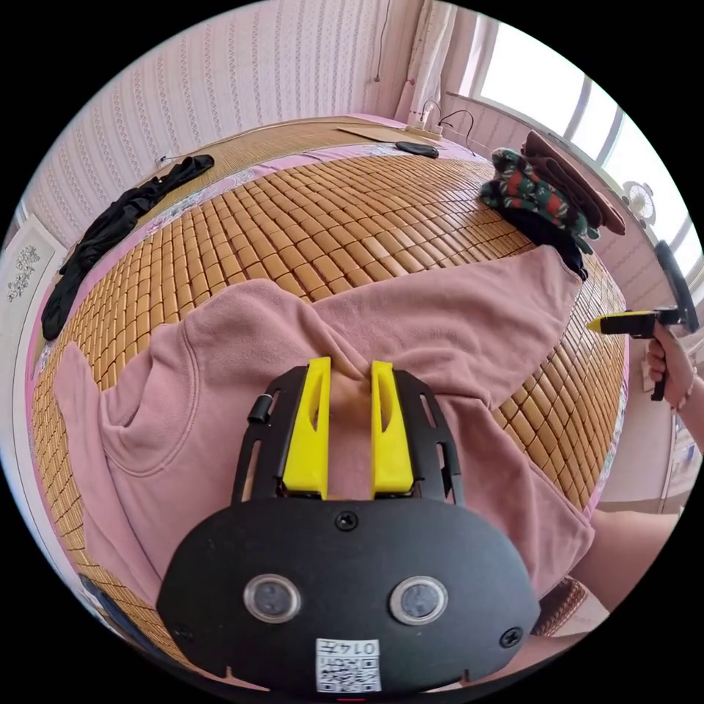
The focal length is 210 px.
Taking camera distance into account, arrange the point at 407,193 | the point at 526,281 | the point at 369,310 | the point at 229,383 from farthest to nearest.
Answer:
the point at 407,193, the point at 526,281, the point at 369,310, the point at 229,383

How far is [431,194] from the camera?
1.052 feet

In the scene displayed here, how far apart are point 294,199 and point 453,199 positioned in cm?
32.2

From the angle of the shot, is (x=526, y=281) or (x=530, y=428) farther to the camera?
(x=526, y=281)

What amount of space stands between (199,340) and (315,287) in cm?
12.9

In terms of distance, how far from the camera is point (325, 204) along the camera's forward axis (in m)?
0.273

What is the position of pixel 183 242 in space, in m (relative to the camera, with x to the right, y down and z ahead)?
(-0.285, -0.197, 0.241)

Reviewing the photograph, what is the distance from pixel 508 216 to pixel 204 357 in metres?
0.604

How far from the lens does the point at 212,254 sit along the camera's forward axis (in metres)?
0.225

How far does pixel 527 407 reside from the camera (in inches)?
7.15

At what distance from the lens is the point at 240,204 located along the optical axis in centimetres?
27.5

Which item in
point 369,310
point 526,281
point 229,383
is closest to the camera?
point 229,383

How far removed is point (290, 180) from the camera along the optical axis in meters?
0.309

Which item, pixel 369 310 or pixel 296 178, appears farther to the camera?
pixel 296 178

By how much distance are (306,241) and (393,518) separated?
28.3 cm

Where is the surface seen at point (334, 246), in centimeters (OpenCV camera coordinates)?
(-2.5, -14.4, 23.7)

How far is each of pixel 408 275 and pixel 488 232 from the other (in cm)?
25.2

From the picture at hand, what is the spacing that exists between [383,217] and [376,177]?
0.583 ft

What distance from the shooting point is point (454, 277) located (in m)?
0.220

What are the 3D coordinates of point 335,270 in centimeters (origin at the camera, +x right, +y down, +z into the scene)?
(-2.1, -10.1, 22.2)

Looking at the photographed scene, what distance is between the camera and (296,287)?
21.1cm

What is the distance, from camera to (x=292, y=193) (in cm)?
28.6

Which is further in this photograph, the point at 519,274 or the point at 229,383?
the point at 519,274
